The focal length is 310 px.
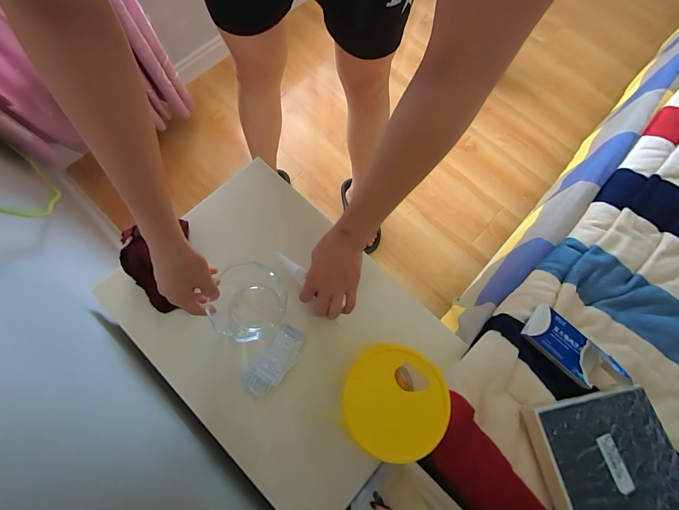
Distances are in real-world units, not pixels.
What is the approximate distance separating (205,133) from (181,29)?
305 millimetres

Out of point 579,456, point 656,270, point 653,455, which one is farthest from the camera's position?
point 656,270

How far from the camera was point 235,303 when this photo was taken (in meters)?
0.49

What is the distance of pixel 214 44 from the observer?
39.10 inches

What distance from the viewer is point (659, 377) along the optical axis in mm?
469

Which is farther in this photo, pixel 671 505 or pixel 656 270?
pixel 656 270

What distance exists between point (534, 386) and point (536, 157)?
3.631 ft

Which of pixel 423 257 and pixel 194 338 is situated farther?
pixel 423 257

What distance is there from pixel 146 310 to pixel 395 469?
429mm

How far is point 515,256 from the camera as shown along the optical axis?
623mm

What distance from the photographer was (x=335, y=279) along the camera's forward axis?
0.43m

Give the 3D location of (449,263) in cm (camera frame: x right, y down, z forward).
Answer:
(36.9, 2.9, 102.2)

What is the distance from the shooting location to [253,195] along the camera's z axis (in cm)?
55.8

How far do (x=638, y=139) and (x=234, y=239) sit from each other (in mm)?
857

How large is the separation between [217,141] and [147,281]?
832mm

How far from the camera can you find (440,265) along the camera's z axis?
102.5 cm

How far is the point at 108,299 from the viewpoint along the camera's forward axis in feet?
1.52

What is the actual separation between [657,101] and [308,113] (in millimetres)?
1029

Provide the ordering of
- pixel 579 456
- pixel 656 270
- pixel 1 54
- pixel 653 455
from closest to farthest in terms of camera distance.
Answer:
pixel 579 456 < pixel 653 455 < pixel 656 270 < pixel 1 54

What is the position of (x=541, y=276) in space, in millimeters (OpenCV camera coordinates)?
(345, 37, 521)

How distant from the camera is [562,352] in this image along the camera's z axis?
450mm

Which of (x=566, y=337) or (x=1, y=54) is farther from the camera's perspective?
(x=1, y=54)

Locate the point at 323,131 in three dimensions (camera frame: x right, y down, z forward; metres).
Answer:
(-0.062, -0.480, 1.184)
